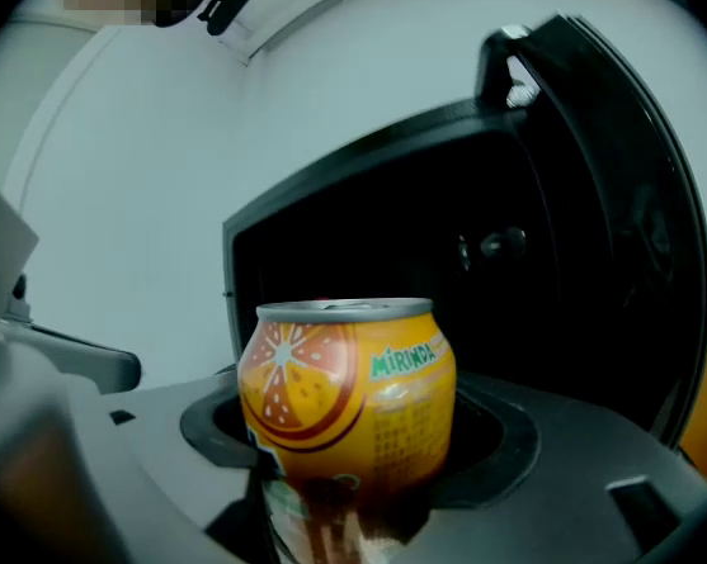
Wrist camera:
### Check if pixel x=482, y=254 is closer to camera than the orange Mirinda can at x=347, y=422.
no

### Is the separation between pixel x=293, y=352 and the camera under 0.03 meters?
no

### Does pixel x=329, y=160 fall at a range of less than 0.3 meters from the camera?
yes

